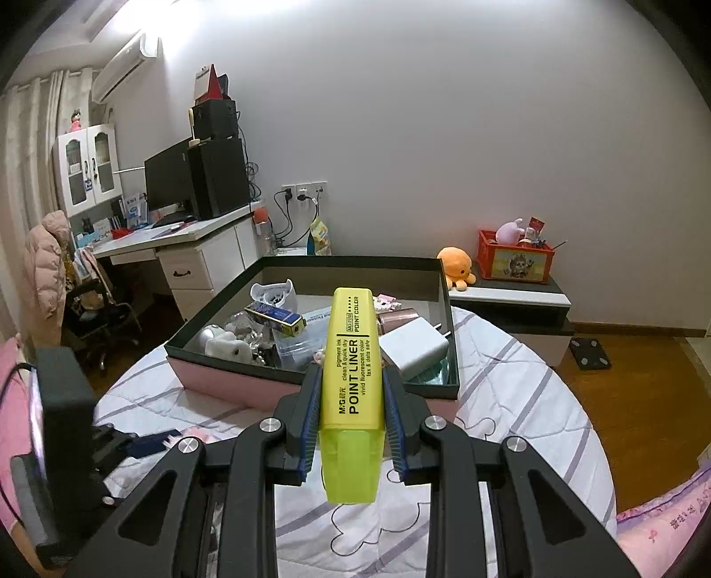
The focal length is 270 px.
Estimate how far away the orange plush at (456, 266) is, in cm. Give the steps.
Real size ≈ 17.8 cm
Endpoints: (449, 246), (465, 290)
Apparent size = √((465 − 449)² + (290 − 246)²) = 47 px
Depth = focal length × real size / apparent size = 270 × 17.8 / 47 = 102.3 cm
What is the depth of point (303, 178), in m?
1.233
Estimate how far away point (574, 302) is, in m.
1.161
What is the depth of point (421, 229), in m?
1.227
